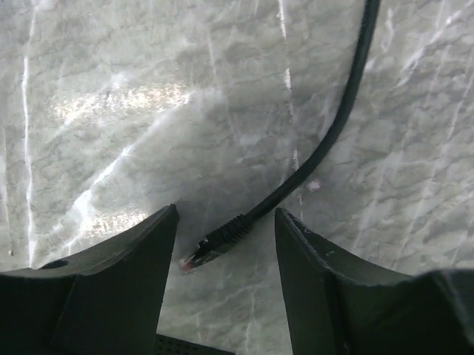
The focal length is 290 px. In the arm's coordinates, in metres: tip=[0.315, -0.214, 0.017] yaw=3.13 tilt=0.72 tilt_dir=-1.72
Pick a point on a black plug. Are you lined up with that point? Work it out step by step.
Black plug: pixel (209, 251)
Where the gripper would land, going straight down: (223, 210)
Error right in the image ≈ -0.008 m
Error up in the image ≈ -0.021 m
Image right, in the arm's axes = (cos(yaw), sin(yaw)) = (cos(3.13), sin(3.13)) = (-1.000, 0.012)
Image up, in the arm's axes = (-sin(yaw), cos(yaw)) = (-0.012, -1.000)
Move = error right · image right + error up · image up = -0.008 · (-1.000, 0.012) + (-0.021) · (-0.012, -1.000) = (0.008, 0.021) m
Target = tip + move = (0.315, -0.214) + (0.008, 0.021) = (0.323, -0.193) m
Length of the move = √(0.008² + 0.021²) = 0.022 m
Lined up (within 0.02 m)? 0.022 ≥ 0.02, so no
